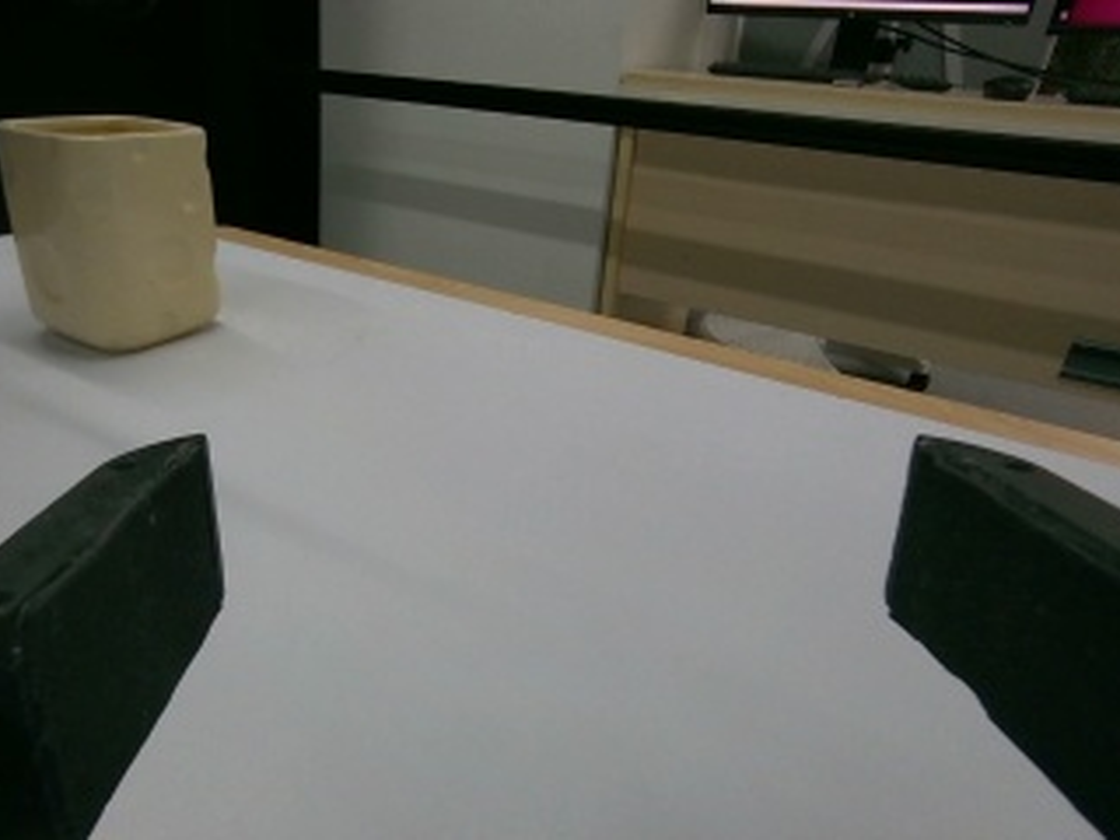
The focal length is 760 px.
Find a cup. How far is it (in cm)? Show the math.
Location: (110, 225)
Endpoints: (15, 241), (213, 221)
Size in pixels = √((213 - 15)² + (241 - 221)²) = 199 px
Real size ≈ 9.8 cm
Depth = focal length · real size / size in pixels = 760 · 9.8 / 199 = 37.4 cm
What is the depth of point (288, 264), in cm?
57.8
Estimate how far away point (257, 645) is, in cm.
21.8
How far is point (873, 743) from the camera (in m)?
0.199
